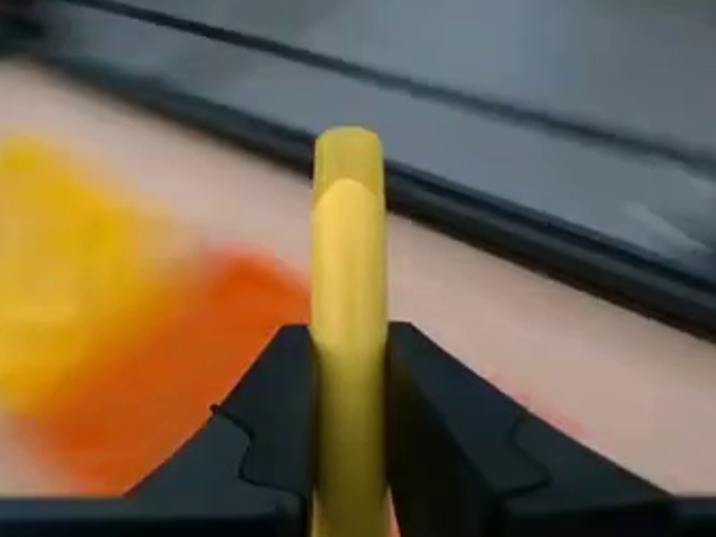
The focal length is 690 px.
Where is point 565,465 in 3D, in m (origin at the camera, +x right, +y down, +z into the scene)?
(0.018, 0.018, 0.065)

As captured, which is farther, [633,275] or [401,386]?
[633,275]

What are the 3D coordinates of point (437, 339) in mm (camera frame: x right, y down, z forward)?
(34, 32, 318)

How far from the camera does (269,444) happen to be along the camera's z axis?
0.07 m

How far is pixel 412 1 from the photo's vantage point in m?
2.23

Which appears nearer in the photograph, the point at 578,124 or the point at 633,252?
the point at 633,252

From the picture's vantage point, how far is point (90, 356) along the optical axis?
29.9 centimetres

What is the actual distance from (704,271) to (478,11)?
6.576 ft

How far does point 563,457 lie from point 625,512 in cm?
2.5

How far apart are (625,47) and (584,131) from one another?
39.7 cm

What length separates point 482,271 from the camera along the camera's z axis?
34.4cm

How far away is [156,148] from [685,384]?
1.116 feet

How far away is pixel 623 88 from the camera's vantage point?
1.76 m

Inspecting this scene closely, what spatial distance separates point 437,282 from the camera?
1.124 ft

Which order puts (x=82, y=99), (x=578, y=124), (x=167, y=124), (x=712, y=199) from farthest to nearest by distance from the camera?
(x=578, y=124) > (x=712, y=199) > (x=82, y=99) > (x=167, y=124)

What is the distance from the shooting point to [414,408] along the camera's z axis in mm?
81

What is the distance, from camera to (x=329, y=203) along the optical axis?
10.4cm

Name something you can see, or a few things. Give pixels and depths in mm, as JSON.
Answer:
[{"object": "yellow pencil", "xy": [344, 305], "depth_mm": 97}]
